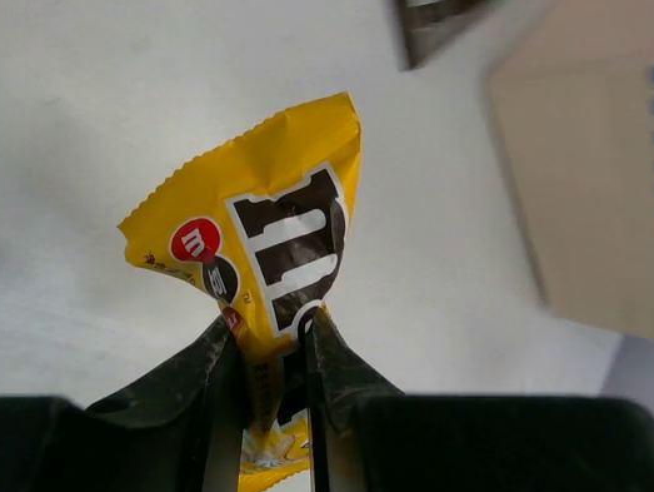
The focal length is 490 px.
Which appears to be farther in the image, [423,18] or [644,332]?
[644,332]

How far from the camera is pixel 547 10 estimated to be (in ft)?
1.213

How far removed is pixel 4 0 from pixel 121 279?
118 mm

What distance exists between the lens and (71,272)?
0.207 meters

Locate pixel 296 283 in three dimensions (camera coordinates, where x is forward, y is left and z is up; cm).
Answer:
(11.8, 0.7, -0.9)

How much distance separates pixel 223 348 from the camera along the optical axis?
0.346 feet

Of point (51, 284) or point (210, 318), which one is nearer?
point (51, 284)

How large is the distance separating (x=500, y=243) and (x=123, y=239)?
34.7cm

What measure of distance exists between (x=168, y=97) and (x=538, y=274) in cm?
43.4

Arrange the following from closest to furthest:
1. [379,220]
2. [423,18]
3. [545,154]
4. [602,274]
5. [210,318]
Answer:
1. [210,318]
2. [423,18]
3. [379,220]
4. [545,154]
5. [602,274]

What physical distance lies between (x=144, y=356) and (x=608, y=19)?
13.65 inches

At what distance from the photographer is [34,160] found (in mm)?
189

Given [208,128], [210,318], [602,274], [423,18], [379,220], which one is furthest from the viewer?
[602,274]

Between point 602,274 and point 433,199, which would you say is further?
point 602,274

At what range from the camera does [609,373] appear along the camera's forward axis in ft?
2.498

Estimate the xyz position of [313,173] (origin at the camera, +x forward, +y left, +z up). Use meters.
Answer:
(0.118, 0.003, 0.017)

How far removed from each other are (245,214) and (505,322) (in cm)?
44.3

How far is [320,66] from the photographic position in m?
0.277

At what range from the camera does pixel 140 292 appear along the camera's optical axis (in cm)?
23.0

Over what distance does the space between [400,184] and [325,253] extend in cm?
23.6

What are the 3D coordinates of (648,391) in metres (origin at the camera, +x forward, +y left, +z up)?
(0.724, -0.462, -0.209)

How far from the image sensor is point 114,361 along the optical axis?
8.96 inches

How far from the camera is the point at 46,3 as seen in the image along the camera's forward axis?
0.182 meters
